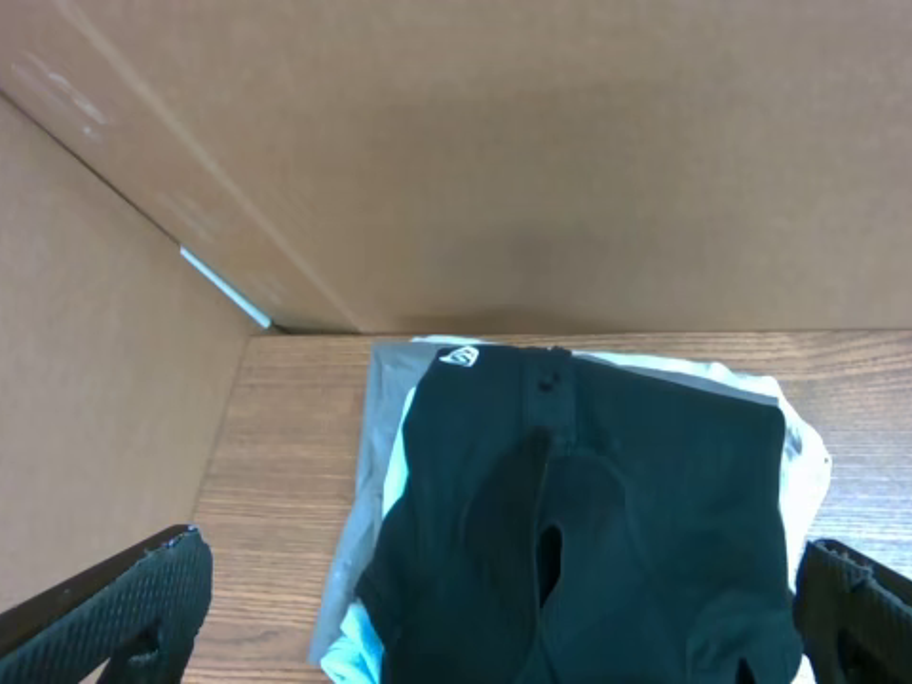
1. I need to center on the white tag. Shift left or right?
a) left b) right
a
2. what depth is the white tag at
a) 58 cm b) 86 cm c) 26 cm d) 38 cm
d
